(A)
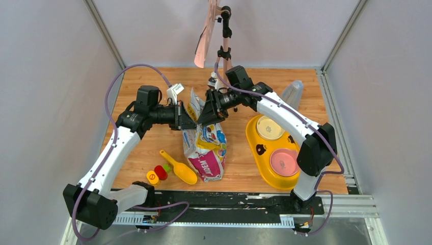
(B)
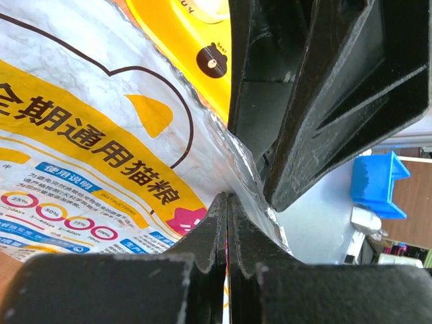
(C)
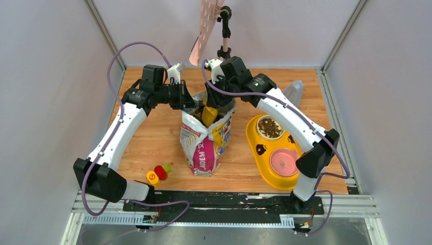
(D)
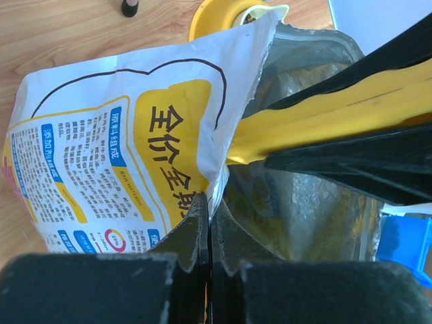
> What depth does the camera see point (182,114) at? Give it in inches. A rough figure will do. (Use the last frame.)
Roughly 6 in from the viewpoint.
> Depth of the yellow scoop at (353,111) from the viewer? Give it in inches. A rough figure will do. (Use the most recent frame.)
Looks like 5 in.
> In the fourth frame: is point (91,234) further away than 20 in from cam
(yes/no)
no
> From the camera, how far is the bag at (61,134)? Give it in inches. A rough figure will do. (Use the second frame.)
I'd estimate 5 in.
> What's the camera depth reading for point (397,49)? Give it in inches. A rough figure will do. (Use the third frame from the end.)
4 in.
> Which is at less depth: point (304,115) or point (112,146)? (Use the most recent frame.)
Point (304,115) is nearer the lens.
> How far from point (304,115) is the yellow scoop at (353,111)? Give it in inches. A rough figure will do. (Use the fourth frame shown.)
~1 in
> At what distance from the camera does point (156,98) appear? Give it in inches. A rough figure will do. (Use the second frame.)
About 4 in from the camera.
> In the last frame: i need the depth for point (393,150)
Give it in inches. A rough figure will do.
4 in or so.
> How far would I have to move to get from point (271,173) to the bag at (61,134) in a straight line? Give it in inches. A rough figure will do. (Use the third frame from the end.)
I'd say 4 in.
